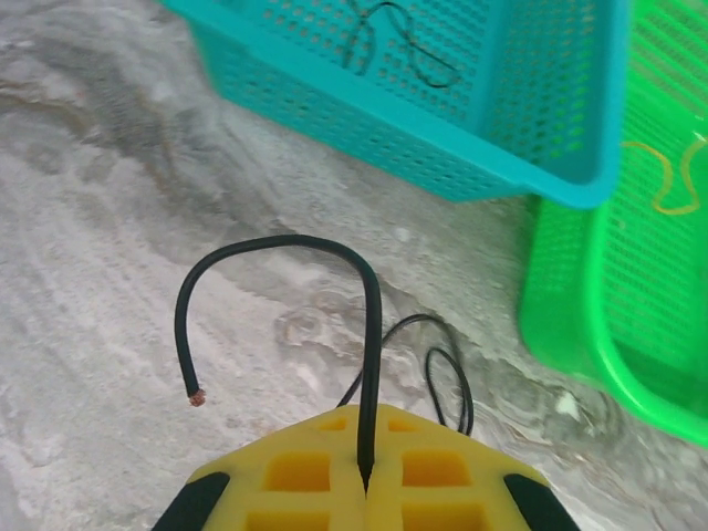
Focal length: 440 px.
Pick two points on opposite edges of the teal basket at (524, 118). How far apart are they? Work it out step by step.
Real span ≈ 23.0 cm
Opposite edges: (240, 103), (622, 103)
Span in the image = 622 − 240 = 382 px
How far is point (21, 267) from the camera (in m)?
0.217
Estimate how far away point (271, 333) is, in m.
0.255
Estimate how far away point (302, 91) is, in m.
0.223
